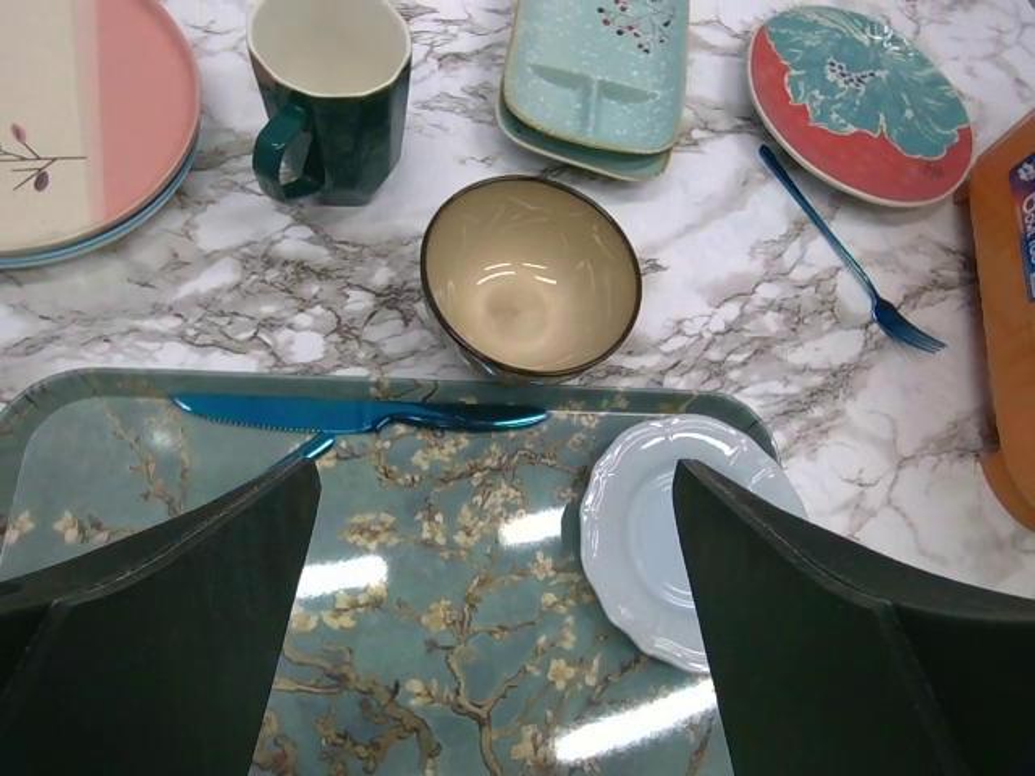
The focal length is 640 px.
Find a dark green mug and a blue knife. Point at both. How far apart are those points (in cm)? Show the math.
Dark green mug: at (329, 57), depth ≈ 33.3 cm
Blue knife: at (285, 413), depth ≈ 36.3 cm
Gap in the image plane ≈ 19.3 cm
Depth gap = 36.3 - 33.3 = 3.0 cm
Total distance = √(gap in the image plane² + depth gap²) = √(19.3² + 3.0²) = 19.5 cm
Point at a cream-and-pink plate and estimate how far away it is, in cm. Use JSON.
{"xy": [102, 84], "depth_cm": 38.9}
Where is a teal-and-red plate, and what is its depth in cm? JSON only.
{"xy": [846, 92], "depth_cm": 55.7}
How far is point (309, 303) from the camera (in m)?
0.397
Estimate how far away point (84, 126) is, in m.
0.379
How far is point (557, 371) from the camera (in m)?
0.352
